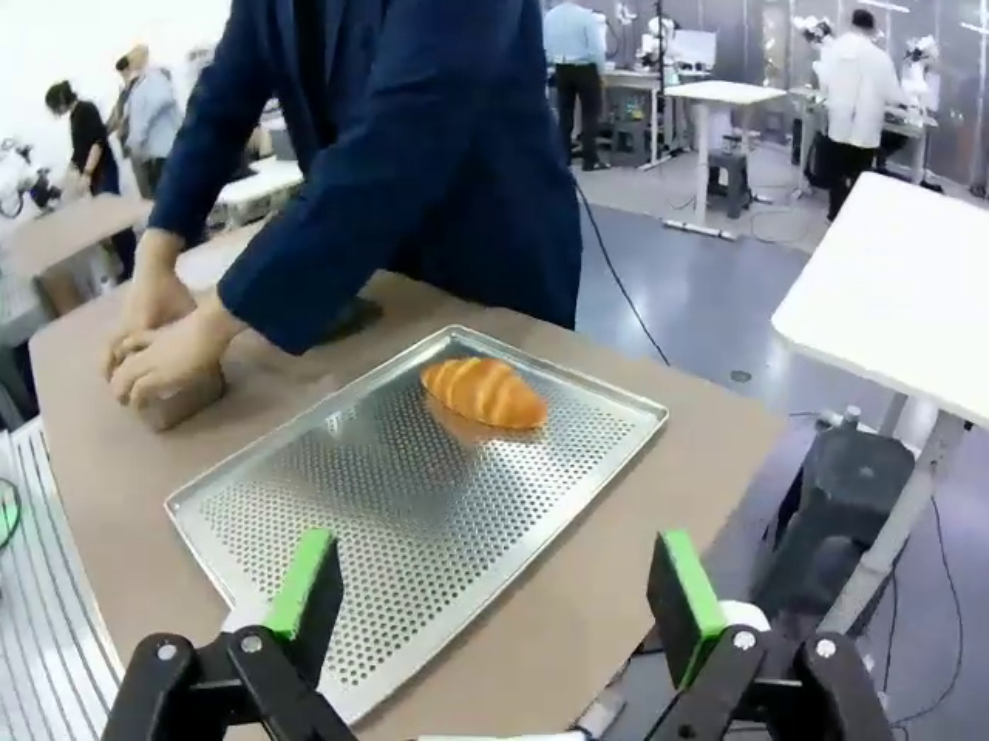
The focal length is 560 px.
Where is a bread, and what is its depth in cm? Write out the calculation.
Pixel: (482, 389)
Edge pixels: (477, 420), (492, 360)
Span in the image = √((492 − 477)² + (420 − 360)²) = 62 px
True span ≈ 6.1 cm
Depth = focal length × true span ÷ span in the image = 560 × 6.1 ÷ 62 = 55.1 cm
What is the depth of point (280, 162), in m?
1.760
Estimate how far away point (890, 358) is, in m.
0.577
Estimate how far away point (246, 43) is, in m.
0.613
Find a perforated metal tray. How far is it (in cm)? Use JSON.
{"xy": [441, 502], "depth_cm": 47.1}
